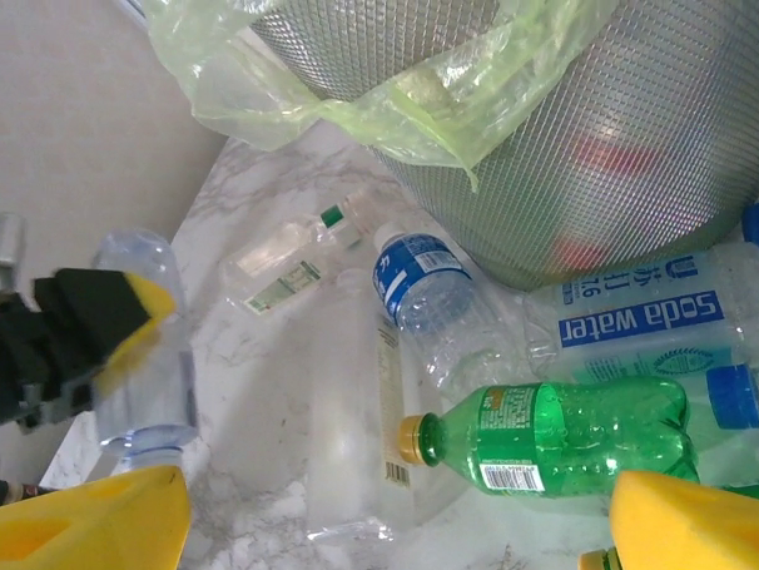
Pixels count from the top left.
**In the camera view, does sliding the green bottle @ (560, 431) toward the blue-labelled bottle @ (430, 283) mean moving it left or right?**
Left.

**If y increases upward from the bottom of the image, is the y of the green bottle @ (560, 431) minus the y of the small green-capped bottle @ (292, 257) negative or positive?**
Negative.

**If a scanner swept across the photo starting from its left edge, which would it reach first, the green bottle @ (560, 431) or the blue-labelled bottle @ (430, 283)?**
The blue-labelled bottle.

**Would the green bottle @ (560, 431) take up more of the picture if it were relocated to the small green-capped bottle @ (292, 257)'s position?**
No.

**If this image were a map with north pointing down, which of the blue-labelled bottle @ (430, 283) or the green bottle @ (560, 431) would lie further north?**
The green bottle.

